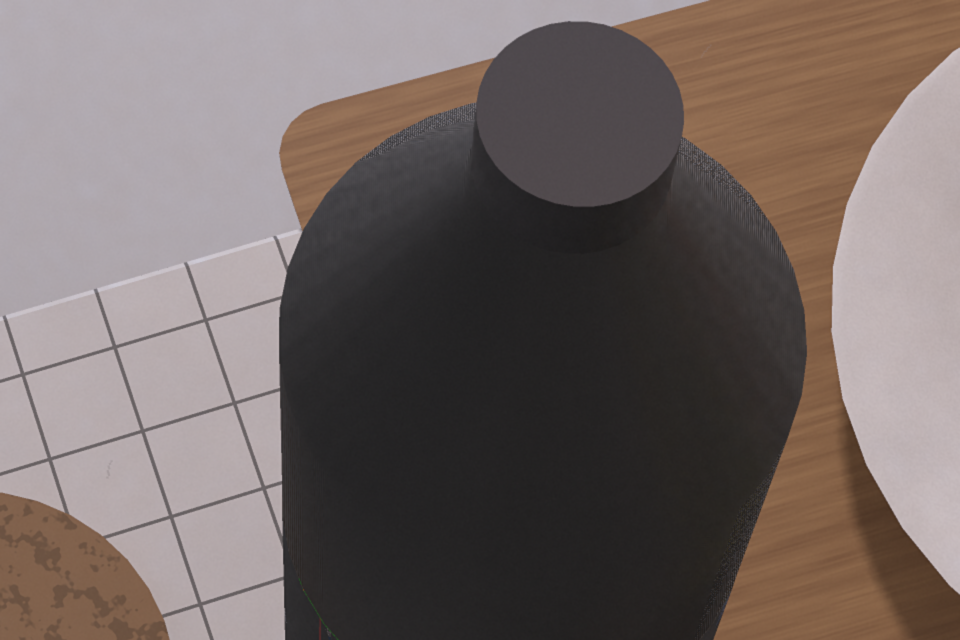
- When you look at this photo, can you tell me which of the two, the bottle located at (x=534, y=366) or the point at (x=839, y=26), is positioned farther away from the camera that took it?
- the point at (x=839, y=26)
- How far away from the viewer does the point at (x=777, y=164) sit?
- 31.7 inches
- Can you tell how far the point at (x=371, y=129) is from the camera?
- 31.7 inches
